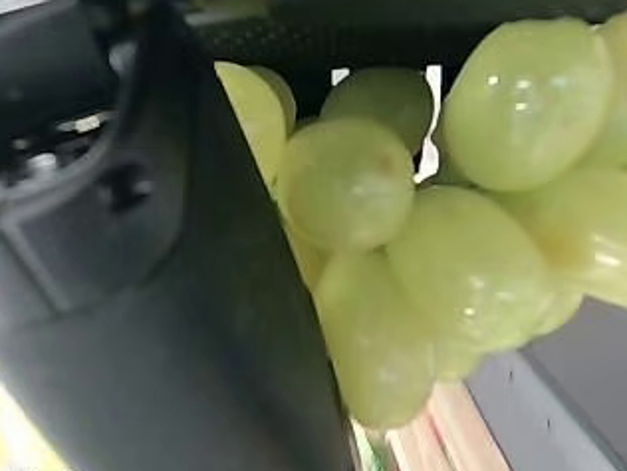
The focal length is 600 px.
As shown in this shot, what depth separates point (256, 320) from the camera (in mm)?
67

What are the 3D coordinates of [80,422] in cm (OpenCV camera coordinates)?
(-2.5, 2.0, 6.3)

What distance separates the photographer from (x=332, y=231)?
3.44 inches

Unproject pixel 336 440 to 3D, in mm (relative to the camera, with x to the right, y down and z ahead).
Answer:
(3, 29, 85)

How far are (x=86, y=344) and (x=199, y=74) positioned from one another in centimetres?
2.8

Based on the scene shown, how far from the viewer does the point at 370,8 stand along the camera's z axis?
6.2cm

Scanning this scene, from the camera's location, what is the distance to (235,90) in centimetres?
9.2

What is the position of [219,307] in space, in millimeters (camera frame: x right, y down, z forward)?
(-10, 7, 61)

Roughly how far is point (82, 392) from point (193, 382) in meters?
0.011

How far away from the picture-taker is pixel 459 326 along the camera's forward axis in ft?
0.285

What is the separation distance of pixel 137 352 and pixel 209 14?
0.114ft

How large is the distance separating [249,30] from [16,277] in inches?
1.81

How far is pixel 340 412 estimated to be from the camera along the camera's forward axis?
87mm

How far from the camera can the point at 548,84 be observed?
7.6cm

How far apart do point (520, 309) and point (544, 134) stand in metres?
0.024

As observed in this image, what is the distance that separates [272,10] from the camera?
0.200ft

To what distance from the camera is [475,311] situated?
3.34 inches
